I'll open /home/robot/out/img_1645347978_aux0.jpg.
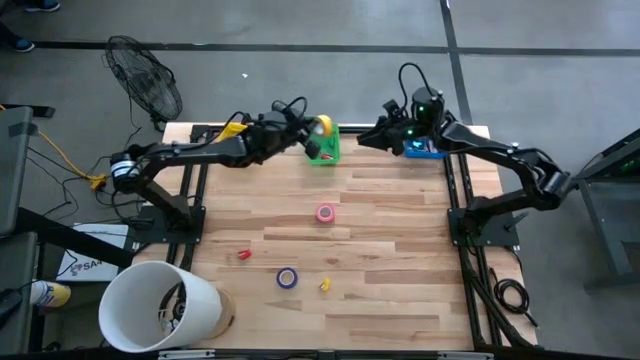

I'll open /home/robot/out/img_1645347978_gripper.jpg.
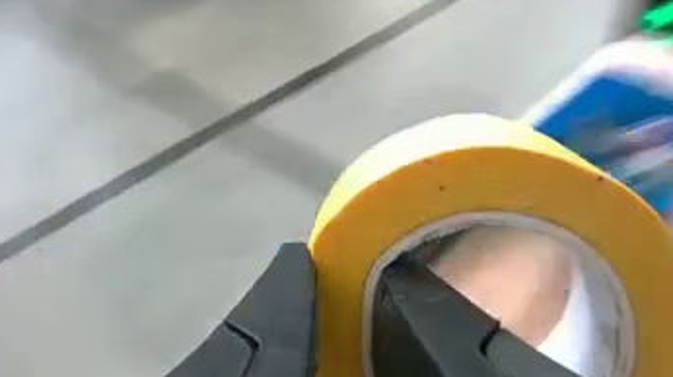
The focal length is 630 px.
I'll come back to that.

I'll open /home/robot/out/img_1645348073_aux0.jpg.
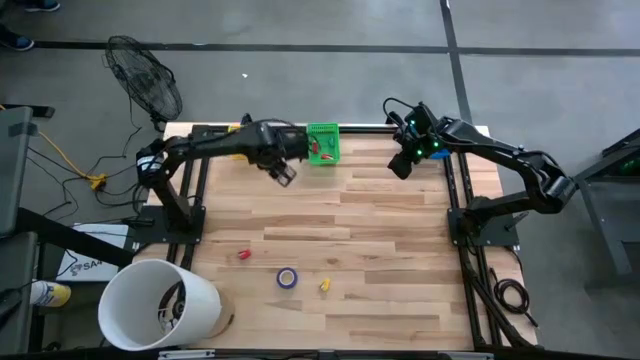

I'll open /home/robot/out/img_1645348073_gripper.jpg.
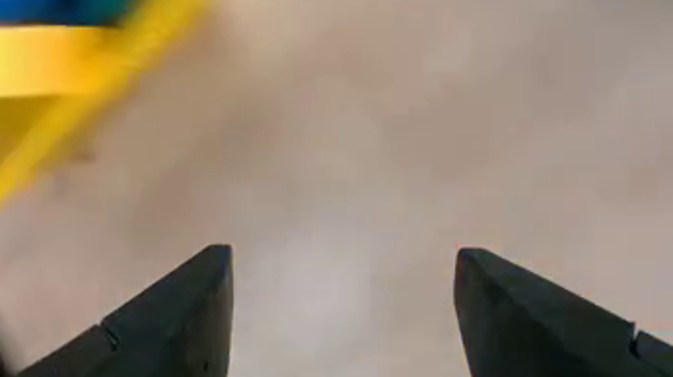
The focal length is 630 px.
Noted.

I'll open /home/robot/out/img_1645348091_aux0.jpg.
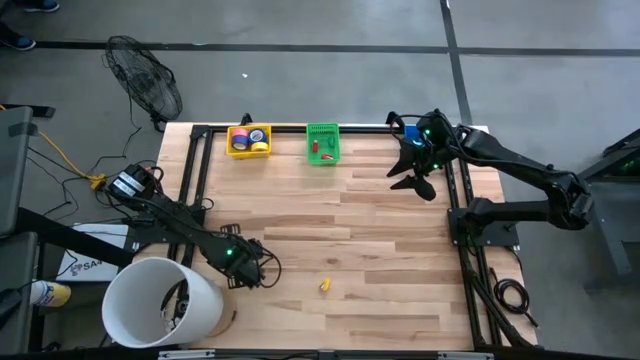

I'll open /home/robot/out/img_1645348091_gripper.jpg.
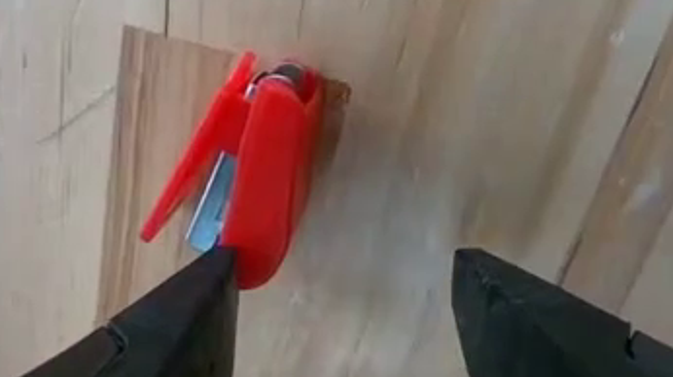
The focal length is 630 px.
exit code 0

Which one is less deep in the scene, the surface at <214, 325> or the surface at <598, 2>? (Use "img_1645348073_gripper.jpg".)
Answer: The surface at <214, 325>
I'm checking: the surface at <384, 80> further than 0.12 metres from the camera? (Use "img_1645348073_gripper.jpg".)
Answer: Yes
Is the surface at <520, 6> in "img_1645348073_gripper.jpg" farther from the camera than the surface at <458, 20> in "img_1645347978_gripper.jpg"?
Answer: No
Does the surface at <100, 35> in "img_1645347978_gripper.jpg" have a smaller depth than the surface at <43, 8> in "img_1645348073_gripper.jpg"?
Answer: No
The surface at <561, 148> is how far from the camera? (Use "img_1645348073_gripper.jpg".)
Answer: Approx. 0.23 metres
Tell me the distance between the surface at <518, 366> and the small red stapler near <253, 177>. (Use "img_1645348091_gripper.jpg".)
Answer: Approx. 0.05 metres
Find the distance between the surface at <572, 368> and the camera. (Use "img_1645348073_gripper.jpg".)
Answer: Approx. 0.07 metres
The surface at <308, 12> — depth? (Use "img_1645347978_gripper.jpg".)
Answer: Approx. 2.89 metres
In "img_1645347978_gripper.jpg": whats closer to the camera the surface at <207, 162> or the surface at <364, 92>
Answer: The surface at <207, 162>
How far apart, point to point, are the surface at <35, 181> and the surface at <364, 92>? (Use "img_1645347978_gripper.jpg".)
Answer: Approx. 1.19 metres
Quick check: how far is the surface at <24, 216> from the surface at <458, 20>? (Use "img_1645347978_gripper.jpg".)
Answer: Approx. 1.94 metres
